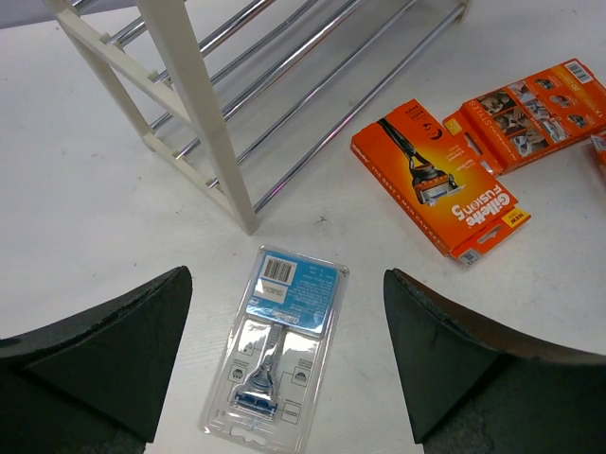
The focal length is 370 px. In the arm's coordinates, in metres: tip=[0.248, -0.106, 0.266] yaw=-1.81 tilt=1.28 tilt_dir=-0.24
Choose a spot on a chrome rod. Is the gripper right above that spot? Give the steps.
Chrome rod: pixel (270, 196)
Where the gripper would land: (301, 342)
Gap right in the picture ≈ -0.038 m
Gap up in the picture ≈ 0.165 m
Picture right, in the arm's axes = (cos(yaw), sin(yaw)) = (cos(-1.81), sin(-1.81)) = (-0.237, -0.972)
Picture up, in the arm's axes = (-sin(yaw), cos(yaw)) = (0.972, -0.237)
Move = gap right * picture right + gap up * picture up = -0.038 * (-0.237, -0.972) + 0.165 * (0.972, -0.237) = (0.169, -0.002) m
Goal = tip + move = (0.248, -0.106) + (0.169, -0.002) = (0.417, -0.108) m
Distance to move = sqrt(0.169^2 + (-0.002)^2) = 0.169 m
Lined up (within 0.02 m)? 0.169 >= 0.02, so no
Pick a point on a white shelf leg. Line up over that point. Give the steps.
White shelf leg: pixel (165, 16)
Where the gripper would land: (301, 342)
Gap right in the picture ≈ -0.057 m
Gap up in the picture ≈ 0.111 m
Picture right, in the arm's axes = (cos(yaw), sin(yaw)) = (cos(-1.81), sin(-1.81)) = (-0.237, -0.972)
Picture up, in the arm's axes = (-sin(yaw), cos(yaw)) = (0.972, -0.237)
Move = gap right * picture right + gap up * picture up = -0.057 * (-0.237, -0.972) + 0.111 * (0.972, -0.237) = (0.121, 0.029) m
Goal = tip + move = (0.248, -0.106) + (0.121, 0.029) = (0.369, -0.077) m
Distance to move = sqrt(0.121^2 + 0.029^2) = 0.124 m
Lined up before the move (within 0.02 m)? 0.124 >= 0.02, so no
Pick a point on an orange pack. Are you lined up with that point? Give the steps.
Orange pack: pixel (428, 167)
Where the gripper would land: (301, 342)
Gap right in the picture ≈ 0.143 m
Gap up in the picture ≈ 0.190 m
Picture right, in the arm's axes = (cos(yaw), sin(yaw)) = (cos(-1.81), sin(-1.81)) = (-0.237, -0.972)
Picture up, in the arm's axes = (-sin(yaw), cos(yaw)) = (0.972, -0.237)
Move = gap right * picture right + gap up * picture up = 0.143 * (-0.237, -0.972) + 0.190 * (0.972, -0.237) = (0.151, -0.184) m
Goal = tip + move = (0.248, -0.106) + (0.151, -0.184) = (0.399, -0.290) m
Distance to move = sqrt(0.151^2 + (-0.184)^2) = 0.238 m
Lined up (within 0.02 m)? 0.238 >= 0.02, so no
